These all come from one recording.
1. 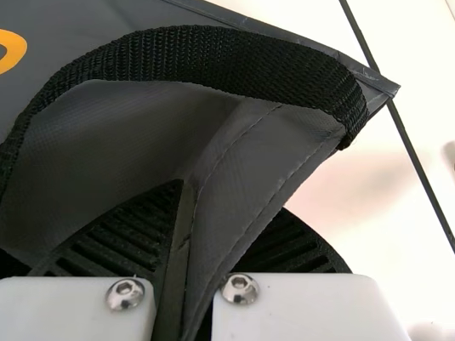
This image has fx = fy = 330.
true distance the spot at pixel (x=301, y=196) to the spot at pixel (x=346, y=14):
32.5 cm
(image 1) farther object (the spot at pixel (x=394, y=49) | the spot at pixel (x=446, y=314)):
the spot at pixel (x=394, y=49)
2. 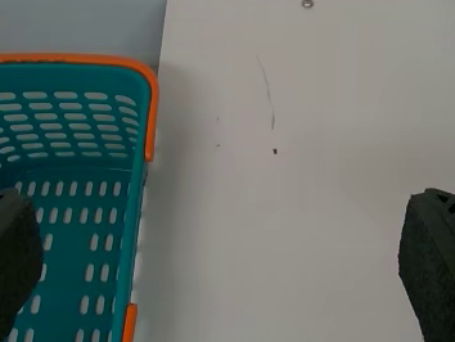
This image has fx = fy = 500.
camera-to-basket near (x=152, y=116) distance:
45.1 cm
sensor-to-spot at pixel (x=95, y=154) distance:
64.4 cm
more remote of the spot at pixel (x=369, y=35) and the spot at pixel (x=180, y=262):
the spot at pixel (x=369, y=35)
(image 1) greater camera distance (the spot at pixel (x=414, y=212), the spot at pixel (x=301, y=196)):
the spot at pixel (x=414, y=212)
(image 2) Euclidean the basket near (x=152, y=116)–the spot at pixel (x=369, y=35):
28.3 cm
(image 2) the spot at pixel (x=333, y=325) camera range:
42.3 cm
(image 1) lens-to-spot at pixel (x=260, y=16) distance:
45.4 cm
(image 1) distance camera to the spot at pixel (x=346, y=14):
53.1 cm
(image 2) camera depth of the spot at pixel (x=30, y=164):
65.6 cm
